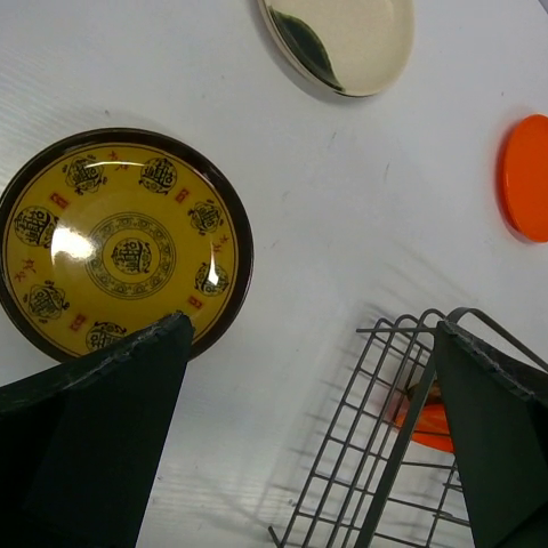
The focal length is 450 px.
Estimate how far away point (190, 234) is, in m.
0.298
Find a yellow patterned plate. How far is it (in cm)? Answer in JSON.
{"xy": [120, 231], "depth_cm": 27.4}
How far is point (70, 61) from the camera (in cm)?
25.8
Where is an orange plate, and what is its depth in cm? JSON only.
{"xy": [537, 168], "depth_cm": 53.9}
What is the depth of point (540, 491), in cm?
7.4
